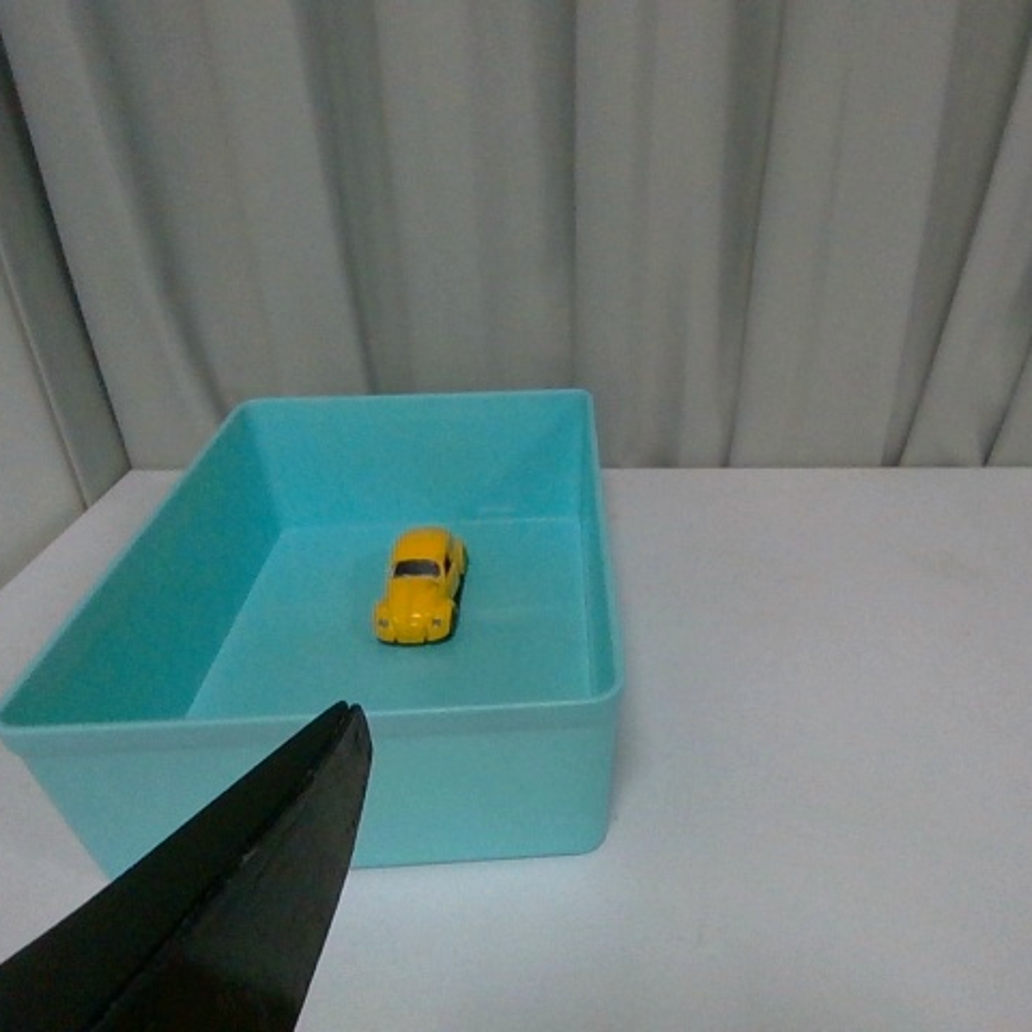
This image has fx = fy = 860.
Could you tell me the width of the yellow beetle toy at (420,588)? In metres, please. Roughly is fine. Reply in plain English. A gripper closing on the yellow beetle toy at (420,588) needs an opening of about 0.04 metres.
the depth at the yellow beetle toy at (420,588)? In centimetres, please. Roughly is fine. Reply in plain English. The distance between the lens and the yellow beetle toy at (420,588) is 50 centimetres.
